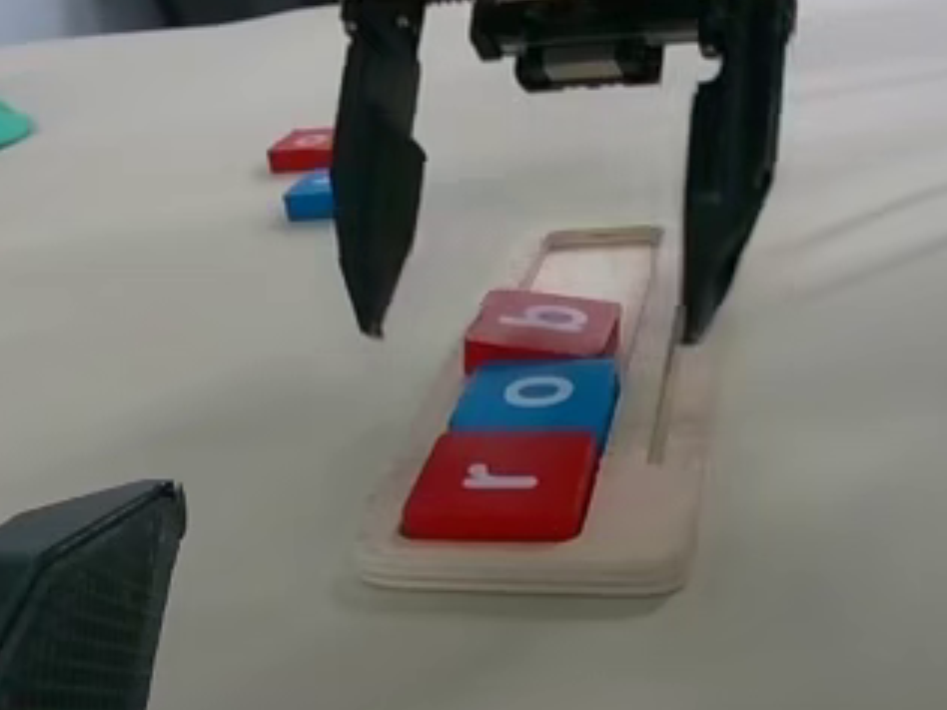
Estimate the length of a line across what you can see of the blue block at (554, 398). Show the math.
Physical span ≈ 3.0 cm
Opposite edges: (467, 386), (616, 407)
Span in the image = √((616 - 467)² + (407 - 386)²) = 150 px
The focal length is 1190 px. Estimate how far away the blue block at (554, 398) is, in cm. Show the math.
Depth = focal length × physical span / span in the image = 1190 × 3.0 / 150 = 23.8 cm
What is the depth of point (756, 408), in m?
0.23
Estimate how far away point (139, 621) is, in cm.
9.0
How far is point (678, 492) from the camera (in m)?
0.20
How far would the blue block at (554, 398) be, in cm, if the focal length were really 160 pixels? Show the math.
Depth = focal length × physical span / span in the image = 160 × 3.0 / 150 = 3.2 cm
